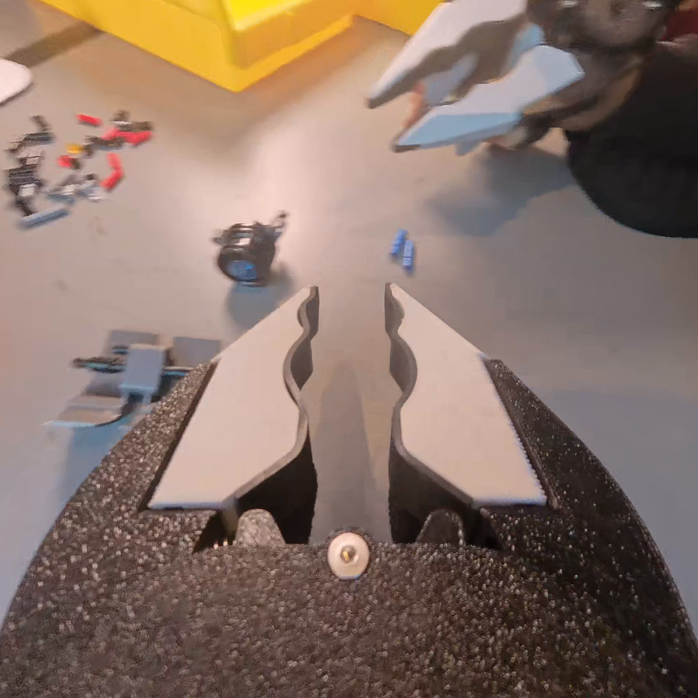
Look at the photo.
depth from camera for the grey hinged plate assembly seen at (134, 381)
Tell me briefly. Roughly 6.6 inches.
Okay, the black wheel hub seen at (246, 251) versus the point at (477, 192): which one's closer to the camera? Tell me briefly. The nearer one is the black wheel hub seen at (246, 251).
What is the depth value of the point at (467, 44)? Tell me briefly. Its depth is about 7.2 inches.
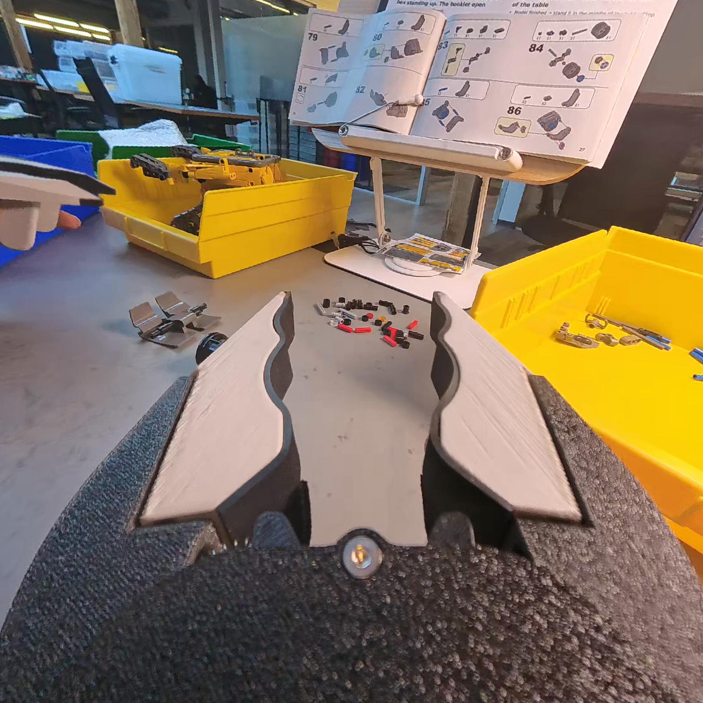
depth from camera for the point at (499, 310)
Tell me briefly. Roughly 9.9 inches.
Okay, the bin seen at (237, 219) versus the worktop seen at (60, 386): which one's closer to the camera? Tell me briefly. The nearer one is the worktop.
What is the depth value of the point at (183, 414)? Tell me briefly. Its depth is about 3.2 inches.
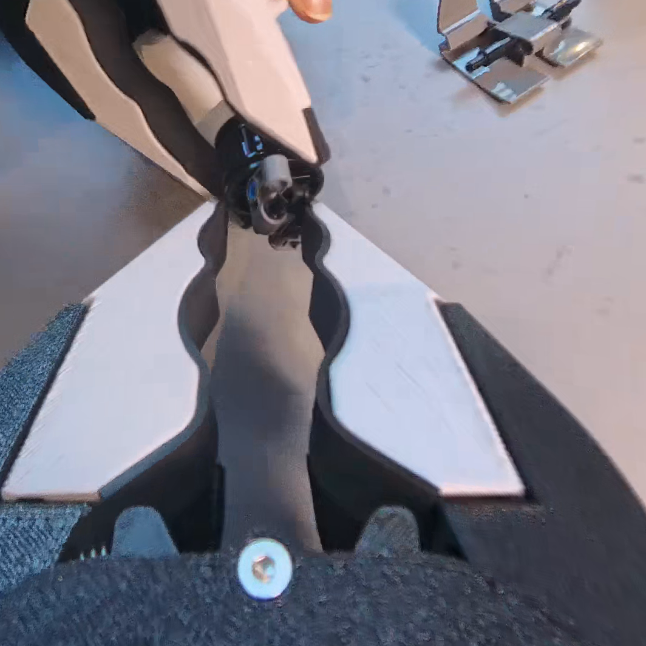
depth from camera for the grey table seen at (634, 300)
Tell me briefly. Roughly 7.2 inches.
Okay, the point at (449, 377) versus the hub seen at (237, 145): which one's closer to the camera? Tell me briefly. The nearer one is the point at (449, 377).
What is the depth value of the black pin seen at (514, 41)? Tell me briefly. Its depth is about 7.9 inches.
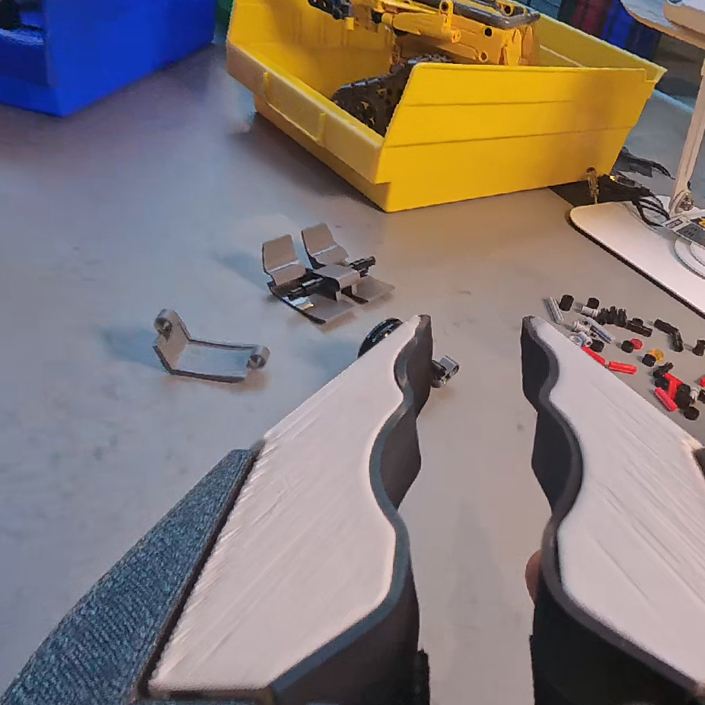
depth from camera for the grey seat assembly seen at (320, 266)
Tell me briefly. Roughly 14.2 inches.
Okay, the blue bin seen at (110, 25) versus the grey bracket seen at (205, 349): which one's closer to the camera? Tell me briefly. The nearer one is the grey bracket.
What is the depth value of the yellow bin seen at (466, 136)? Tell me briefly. Its depth is about 16.7 inches.
